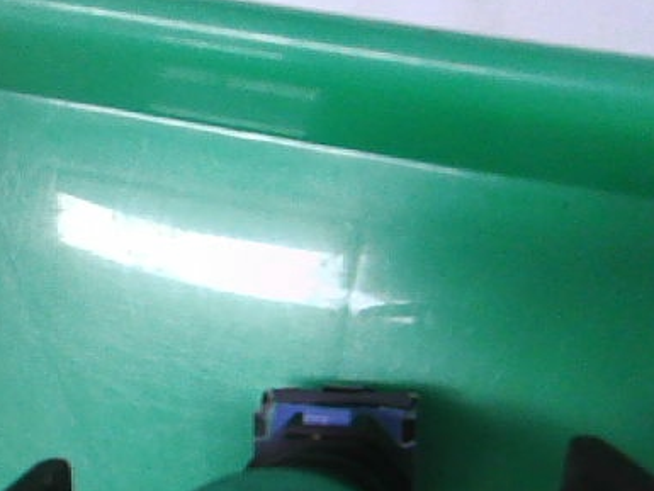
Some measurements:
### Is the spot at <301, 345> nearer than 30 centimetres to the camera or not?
yes

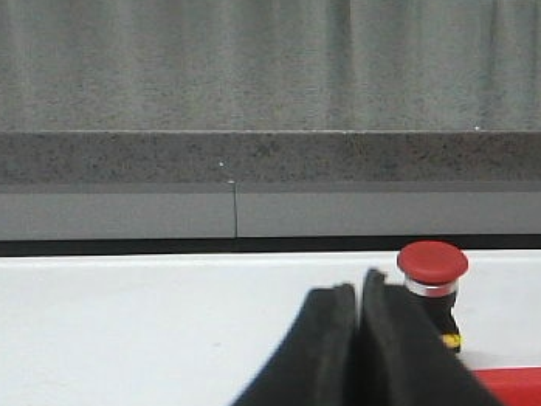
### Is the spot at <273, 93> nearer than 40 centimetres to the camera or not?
no

